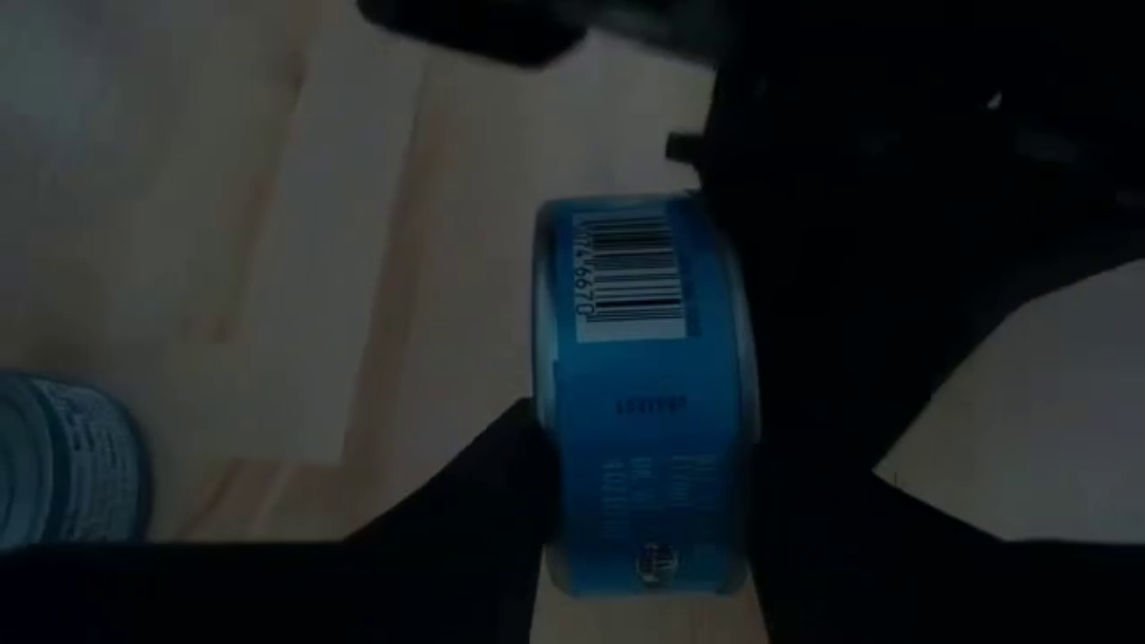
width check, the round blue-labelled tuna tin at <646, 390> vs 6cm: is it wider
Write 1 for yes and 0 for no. 0
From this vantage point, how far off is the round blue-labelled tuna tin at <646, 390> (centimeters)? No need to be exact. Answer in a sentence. From the lens, the round blue-labelled tuna tin at <646, 390> is about 9cm away.
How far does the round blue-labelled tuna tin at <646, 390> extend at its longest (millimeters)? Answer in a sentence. Taking its longest dimension, the round blue-labelled tuna tin at <646, 390> measures about 67mm.
